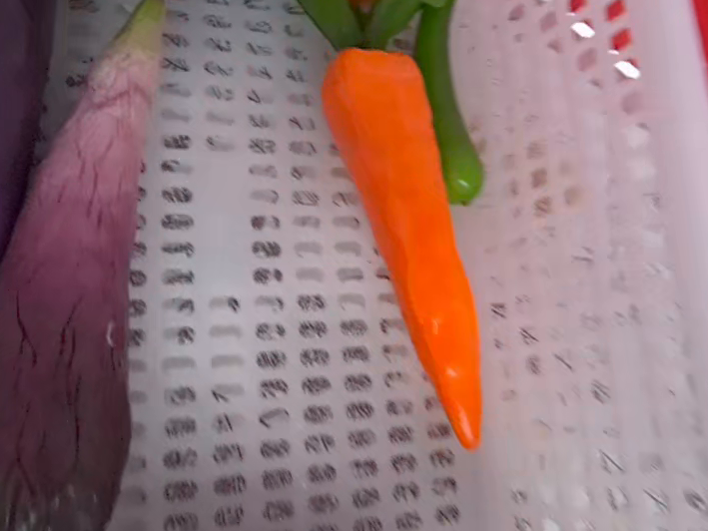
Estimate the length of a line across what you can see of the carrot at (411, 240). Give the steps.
Real size ~ 13.8 cm
Edge pixels: (361, 51), (466, 448)
Apparent size = sqrt((466 - 361)**2 + (448 - 51)**2) = 411 px
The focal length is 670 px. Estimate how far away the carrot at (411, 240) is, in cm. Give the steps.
Distance from the camera = focal length * real size / apparent size = 670 * 13.8 / 411 = 22.5 cm
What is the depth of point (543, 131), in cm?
24.4
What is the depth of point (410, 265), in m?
0.239
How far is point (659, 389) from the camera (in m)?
0.200
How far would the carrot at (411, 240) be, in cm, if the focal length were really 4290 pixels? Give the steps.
Distance from the camera = focal length * real size / apparent size = 4290 * 13.8 / 411 = 144.0 cm
